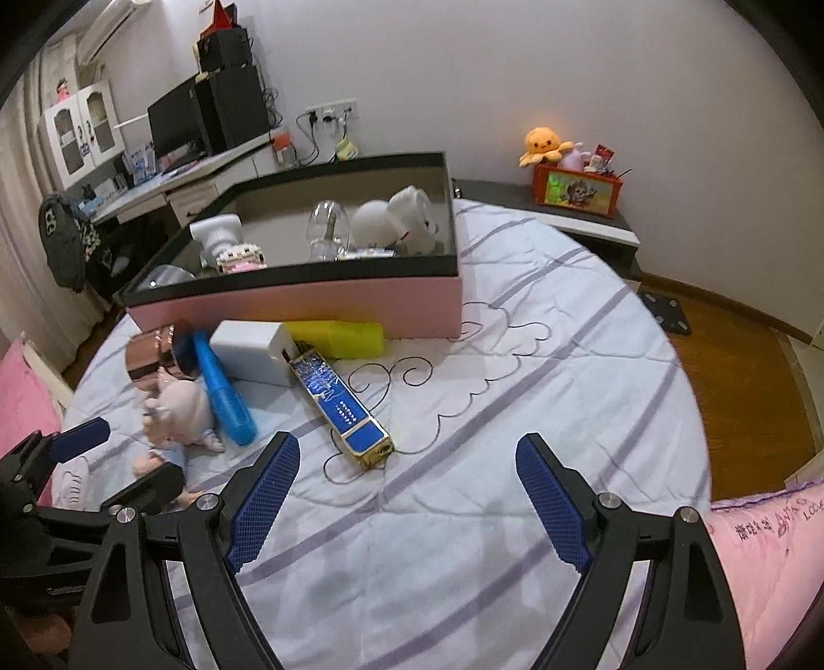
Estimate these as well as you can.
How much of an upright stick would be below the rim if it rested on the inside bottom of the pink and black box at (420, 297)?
51 mm

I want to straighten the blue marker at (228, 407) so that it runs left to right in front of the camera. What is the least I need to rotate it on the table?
45°

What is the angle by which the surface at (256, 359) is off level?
86°

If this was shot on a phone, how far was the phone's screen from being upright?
46°

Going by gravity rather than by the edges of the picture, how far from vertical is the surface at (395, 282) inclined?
7°

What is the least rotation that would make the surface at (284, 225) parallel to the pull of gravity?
87°

